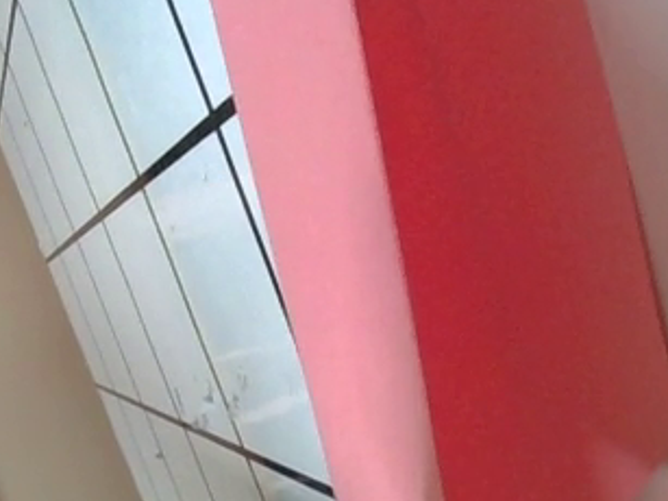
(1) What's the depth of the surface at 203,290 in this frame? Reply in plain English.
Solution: The z-distance from the camera to the surface at 203,290 is 27.6 centimeters.
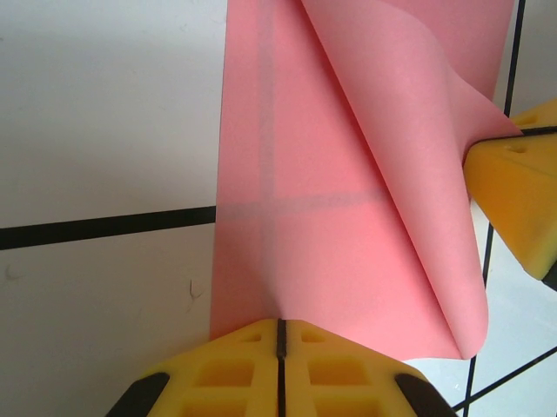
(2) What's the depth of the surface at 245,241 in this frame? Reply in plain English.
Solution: The z-distance from the camera to the surface at 245,241 is 8.6 centimeters.
